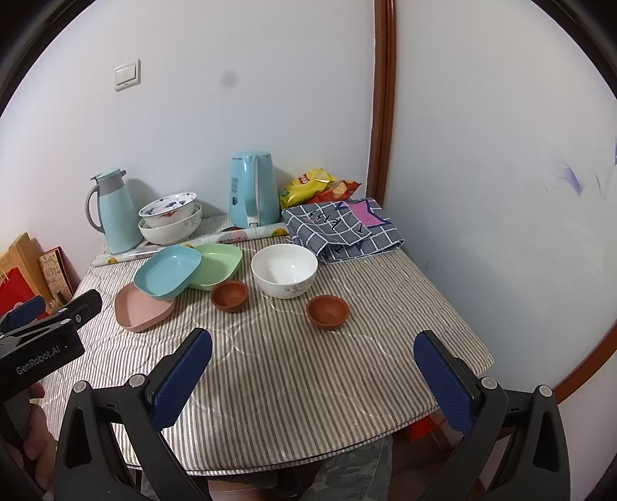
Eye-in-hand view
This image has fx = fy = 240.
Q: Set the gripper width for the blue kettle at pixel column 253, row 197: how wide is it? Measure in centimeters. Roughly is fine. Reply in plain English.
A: Something like 12 centimetres.
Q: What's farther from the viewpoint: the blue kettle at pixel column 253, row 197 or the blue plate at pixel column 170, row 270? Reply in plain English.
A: The farther one is the blue kettle.
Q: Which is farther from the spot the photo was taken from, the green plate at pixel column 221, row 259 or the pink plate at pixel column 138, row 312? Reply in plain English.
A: The green plate.
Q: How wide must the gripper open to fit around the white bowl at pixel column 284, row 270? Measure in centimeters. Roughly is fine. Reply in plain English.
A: 12 centimetres or so.
